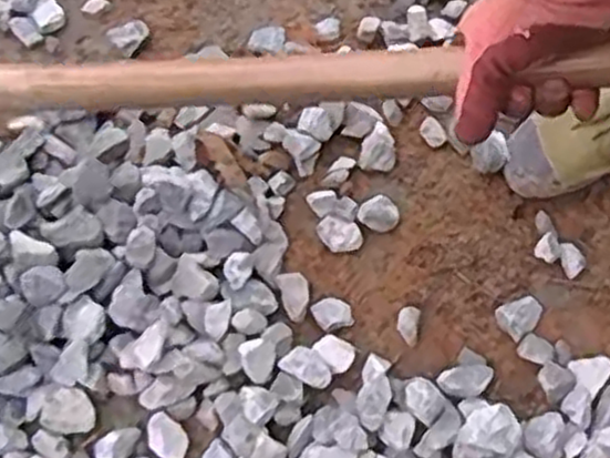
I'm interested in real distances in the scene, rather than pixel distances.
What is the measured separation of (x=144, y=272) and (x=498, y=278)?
33.5cm

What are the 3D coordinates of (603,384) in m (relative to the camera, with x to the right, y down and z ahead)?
(0.278, 0.143, 0.746)

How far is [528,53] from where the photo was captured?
0.430 meters

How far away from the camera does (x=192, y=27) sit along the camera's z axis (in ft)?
2.968

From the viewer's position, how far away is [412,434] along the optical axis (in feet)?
2.419

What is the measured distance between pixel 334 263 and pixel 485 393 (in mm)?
190

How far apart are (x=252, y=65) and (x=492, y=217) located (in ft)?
1.297

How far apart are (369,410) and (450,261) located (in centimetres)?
17.0

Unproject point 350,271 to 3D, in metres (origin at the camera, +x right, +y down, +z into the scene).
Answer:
(0.048, 0.040, 0.816)

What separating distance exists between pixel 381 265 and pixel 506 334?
0.452ft

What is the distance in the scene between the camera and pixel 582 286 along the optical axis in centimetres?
79.8

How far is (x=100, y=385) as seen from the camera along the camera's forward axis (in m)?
0.764

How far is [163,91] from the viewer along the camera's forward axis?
0.535 metres

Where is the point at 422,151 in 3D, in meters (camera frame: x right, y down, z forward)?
(0.125, -0.081, 0.849)

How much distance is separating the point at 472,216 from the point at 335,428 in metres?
0.249

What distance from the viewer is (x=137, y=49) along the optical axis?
895 mm

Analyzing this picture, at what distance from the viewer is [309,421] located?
754 millimetres

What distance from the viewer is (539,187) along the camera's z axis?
2.643 ft
